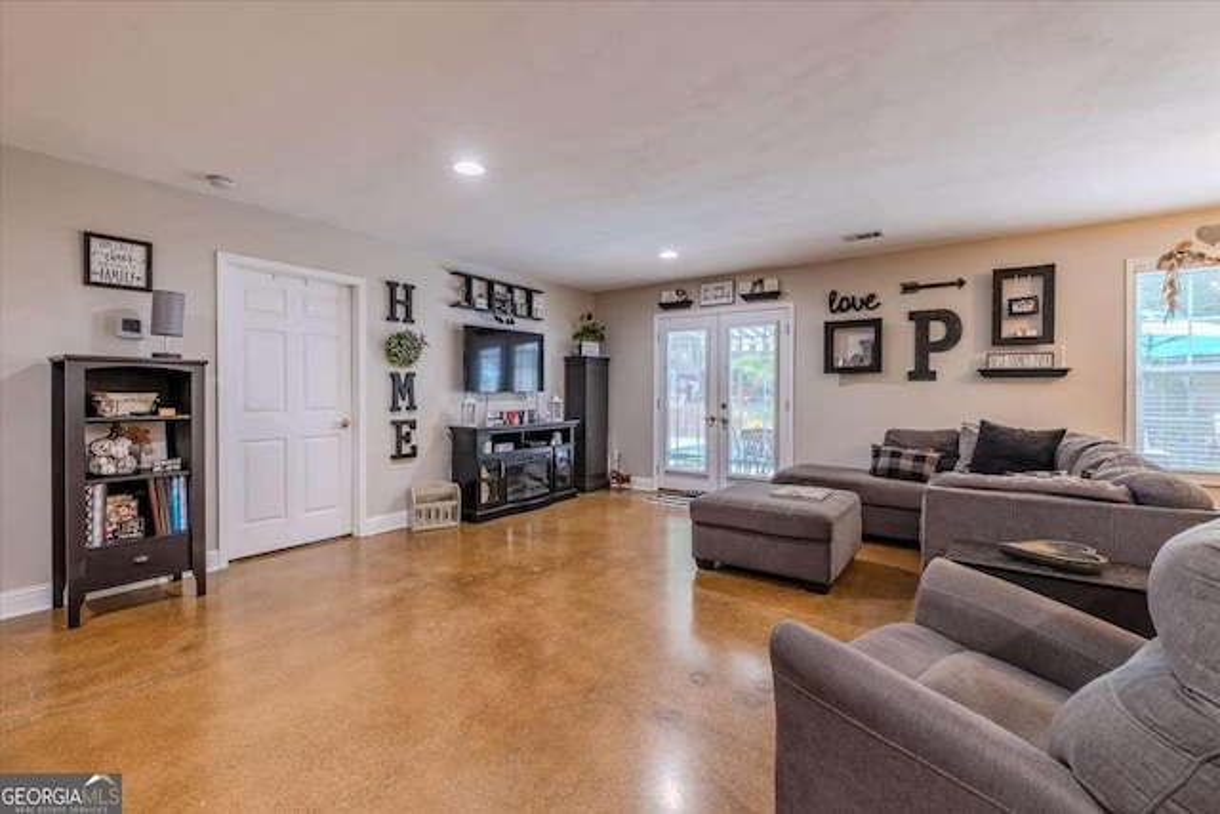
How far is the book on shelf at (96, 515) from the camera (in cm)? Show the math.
Endpoints: (96, 483), (95, 547)
Physical size ≈ 33.1 cm
Apparent size = √((96 - 95)² + (547 - 483)²) = 64 px
Focal length ≈ 560 px
Distance from the camera = focal length × physical size / apparent size = 560 × 33.1 / 64 = 289.6 cm
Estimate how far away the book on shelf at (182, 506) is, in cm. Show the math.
Endpoints: (180, 474), (181, 532)
Physical size ≈ 32.7 cm
Apparent size = √((181 - 180)² + (532 - 474)²) = 58 px
Distance from the camera = focal length × physical size / apparent size = 560 × 32.7 / 58 = 315.7 cm
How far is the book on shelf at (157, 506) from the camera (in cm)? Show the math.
Endpoints: (155, 478), (161, 535)
Physical size ≈ 32.0 cm
Apparent size = √((161 - 155)² + (535 - 478)²) = 57 px
Distance from the camera = focal length × physical size / apparent size = 560 × 32.0 / 57 = 314.4 cm
